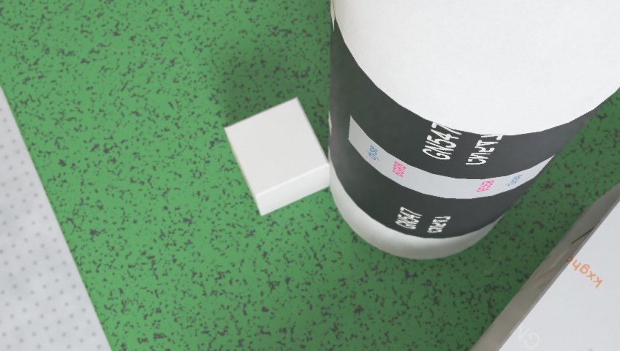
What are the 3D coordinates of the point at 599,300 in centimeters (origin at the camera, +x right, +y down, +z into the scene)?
(8.9, 3.8, 24.9)

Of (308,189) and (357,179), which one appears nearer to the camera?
(357,179)

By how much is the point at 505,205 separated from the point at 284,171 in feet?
0.281

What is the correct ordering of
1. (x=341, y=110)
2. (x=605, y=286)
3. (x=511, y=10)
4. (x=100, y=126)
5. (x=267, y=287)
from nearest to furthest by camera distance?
1. (x=511, y=10)
2. (x=341, y=110)
3. (x=605, y=286)
4. (x=267, y=287)
5. (x=100, y=126)

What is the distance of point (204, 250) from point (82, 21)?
0.388 ft

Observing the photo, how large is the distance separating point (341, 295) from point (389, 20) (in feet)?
0.606

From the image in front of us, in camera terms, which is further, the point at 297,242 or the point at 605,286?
the point at 297,242

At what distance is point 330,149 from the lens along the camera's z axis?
0.938 feet

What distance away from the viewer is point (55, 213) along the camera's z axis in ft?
1.093

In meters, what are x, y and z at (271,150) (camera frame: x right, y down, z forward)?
(-0.015, -0.010, 0.306)

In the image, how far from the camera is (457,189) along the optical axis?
0.223 meters

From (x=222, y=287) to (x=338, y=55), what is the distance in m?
0.148

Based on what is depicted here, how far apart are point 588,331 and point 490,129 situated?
0.101 meters

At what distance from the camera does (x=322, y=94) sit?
345 mm

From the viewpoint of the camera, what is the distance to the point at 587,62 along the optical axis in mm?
145

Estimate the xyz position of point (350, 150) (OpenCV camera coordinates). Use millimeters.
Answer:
(12, -8, 244)

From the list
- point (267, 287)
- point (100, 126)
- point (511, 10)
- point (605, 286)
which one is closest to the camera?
point (511, 10)

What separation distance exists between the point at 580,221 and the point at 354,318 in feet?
0.312

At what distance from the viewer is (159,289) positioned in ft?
1.056

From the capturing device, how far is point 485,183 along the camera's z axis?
0.714ft

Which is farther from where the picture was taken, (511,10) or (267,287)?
(267,287)

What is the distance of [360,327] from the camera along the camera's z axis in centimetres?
31.6

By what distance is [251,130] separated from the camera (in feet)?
1.011
